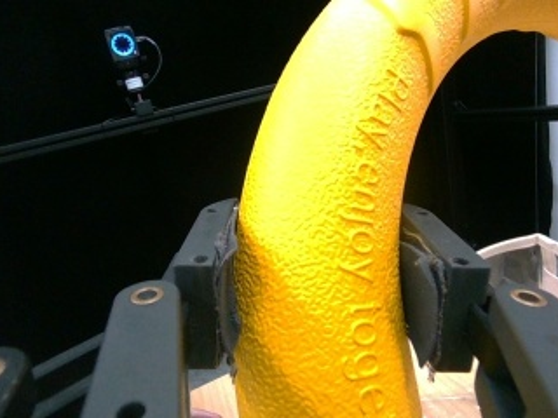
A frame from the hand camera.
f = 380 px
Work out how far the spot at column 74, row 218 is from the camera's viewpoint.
~40.7 in
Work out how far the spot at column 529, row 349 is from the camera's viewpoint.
~2.2 in
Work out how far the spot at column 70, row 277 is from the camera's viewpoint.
~41.8 in
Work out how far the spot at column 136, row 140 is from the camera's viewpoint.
~41.4 in
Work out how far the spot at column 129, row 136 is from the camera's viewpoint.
~41.0 in
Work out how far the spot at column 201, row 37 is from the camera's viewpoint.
~41.9 in
